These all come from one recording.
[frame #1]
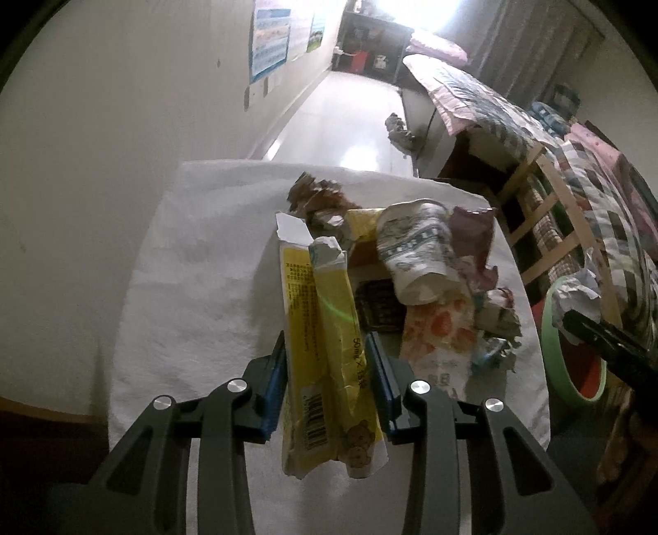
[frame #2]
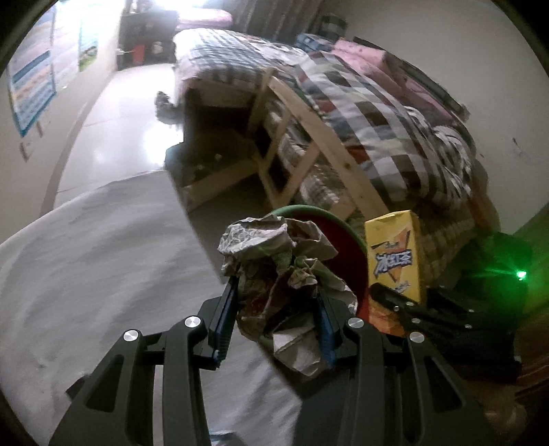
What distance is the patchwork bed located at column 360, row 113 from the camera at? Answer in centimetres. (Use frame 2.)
49.8 centimetres

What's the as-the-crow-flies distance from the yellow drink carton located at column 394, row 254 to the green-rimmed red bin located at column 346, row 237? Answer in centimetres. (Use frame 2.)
19.8 centimetres

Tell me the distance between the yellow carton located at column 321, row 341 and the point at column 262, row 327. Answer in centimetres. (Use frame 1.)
13.7 centimetres

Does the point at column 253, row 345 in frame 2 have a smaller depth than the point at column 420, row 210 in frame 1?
No

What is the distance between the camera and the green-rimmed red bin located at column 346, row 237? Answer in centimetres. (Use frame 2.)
37.5 centimetres

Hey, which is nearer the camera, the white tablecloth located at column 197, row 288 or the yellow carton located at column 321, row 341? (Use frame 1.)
The yellow carton

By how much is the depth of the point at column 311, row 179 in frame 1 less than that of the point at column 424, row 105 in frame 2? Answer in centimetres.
96.7 centimetres

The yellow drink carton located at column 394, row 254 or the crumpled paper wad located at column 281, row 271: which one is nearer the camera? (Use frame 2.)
The crumpled paper wad

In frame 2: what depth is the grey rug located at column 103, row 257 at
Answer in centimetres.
22.3 centimetres

